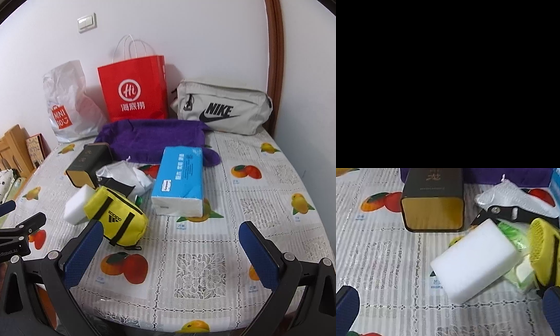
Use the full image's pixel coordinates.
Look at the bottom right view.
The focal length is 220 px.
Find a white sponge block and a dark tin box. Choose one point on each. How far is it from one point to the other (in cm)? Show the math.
White sponge block: pixel (477, 263), depth ≈ 20.8 cm
Dark tin box: pixel (434, 191), depth ≈ 26.7 cm
Offset across the image ≈ 9.0 cm
Depth offset = 26.7 − 20.8 = 5.9 cm
Total distance = √(offset across the image² + depth offset²) = √(9.0² + 5.9²) = 10.8 cm
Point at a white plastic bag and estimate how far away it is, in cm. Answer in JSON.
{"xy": [512, 200], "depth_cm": 27.4}
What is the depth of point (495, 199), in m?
0.272
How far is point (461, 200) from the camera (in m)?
0.264
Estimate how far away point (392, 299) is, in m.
0.229
